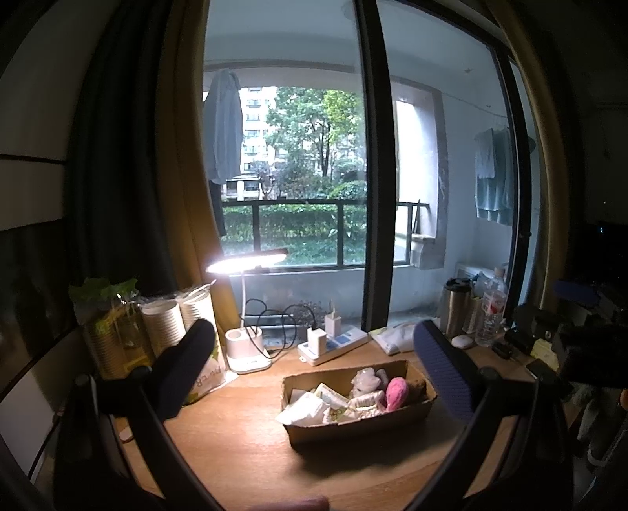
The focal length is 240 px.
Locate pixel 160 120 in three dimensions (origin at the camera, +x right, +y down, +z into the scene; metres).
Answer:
(-0.314, -0.276, 0.370)

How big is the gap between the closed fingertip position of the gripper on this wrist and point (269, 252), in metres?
0.31

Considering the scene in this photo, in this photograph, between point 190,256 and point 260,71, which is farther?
point 260,71

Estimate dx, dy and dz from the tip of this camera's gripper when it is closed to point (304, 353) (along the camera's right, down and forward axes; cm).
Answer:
(-1.9, 21.1, 43.0)

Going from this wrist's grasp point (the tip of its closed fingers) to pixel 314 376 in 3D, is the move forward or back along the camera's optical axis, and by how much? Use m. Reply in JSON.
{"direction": "forward", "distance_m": 0.290}

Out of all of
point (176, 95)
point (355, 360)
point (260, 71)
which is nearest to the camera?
point (176, 95)

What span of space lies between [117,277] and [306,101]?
715 mm

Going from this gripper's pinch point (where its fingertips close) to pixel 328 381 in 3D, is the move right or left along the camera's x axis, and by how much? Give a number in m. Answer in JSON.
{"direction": "right", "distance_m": 0.032}

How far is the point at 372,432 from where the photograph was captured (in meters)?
0.32

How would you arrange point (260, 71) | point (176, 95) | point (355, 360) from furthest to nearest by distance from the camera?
point (260, 71) > point (355, 360) > point (176, 95)

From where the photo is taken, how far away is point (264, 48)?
0.59 meters

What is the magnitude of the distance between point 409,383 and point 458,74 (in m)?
1.71

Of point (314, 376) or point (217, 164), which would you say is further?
point (217, 164)

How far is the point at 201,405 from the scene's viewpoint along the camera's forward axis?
1.227 feet

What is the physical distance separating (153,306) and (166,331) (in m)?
0.05

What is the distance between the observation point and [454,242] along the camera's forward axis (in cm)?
198.3

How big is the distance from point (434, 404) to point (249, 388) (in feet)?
1.28

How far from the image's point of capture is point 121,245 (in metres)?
0.39

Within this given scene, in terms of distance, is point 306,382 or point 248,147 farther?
point 248,147

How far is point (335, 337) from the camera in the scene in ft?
2.05

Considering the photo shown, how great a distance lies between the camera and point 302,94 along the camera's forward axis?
0.65m

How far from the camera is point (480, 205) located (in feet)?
5.44

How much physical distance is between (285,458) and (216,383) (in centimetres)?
22.9

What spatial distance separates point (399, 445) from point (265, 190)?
727 mm

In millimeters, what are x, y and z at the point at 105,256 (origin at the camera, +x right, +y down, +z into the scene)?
(-424, 6, 359)

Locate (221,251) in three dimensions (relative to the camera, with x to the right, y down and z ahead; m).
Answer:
(-0.208, -0.006, 0.531)

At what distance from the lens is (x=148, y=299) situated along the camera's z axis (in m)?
0.35
